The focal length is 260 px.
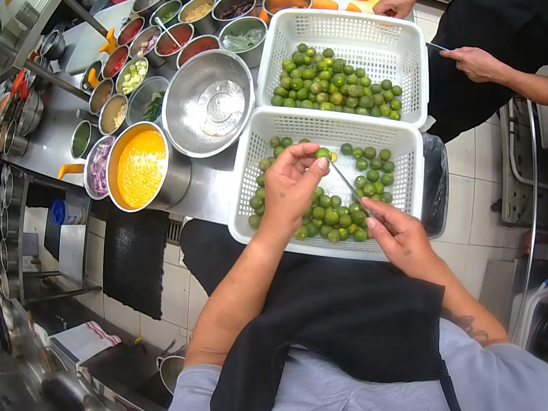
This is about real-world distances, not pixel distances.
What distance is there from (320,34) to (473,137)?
1.311 metres

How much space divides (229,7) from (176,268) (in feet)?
4.609

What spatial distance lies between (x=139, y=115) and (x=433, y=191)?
3.441 feet

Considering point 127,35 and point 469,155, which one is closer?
point 127,35

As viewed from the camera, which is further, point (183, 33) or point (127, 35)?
point (127, 35)

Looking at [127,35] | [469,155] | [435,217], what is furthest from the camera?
[469,155]

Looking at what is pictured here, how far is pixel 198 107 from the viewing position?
23.21 inches

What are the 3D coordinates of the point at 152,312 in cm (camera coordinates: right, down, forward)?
(-84.1, 71.7, 151.8)

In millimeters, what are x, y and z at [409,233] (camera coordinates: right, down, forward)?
(179, 40, 312)

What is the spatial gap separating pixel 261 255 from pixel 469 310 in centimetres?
32.8

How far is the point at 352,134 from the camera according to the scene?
51.3 cm

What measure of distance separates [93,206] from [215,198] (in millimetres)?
1624

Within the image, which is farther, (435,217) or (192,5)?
(435,217)

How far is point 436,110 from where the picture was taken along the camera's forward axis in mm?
919

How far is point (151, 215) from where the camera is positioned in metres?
1.510

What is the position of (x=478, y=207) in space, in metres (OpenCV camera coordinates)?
(1.185, 0.030, 1.184)

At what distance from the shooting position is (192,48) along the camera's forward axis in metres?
0.559

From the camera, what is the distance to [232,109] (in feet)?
1.859

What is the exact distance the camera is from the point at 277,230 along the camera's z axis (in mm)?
356

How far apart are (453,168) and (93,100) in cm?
180.2

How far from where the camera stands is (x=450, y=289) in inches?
11.58

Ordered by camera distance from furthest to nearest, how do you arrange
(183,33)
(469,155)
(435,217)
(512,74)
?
(469,155)
(435,217)
(183,33)
(512,74)

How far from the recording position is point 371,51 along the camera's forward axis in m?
0.530
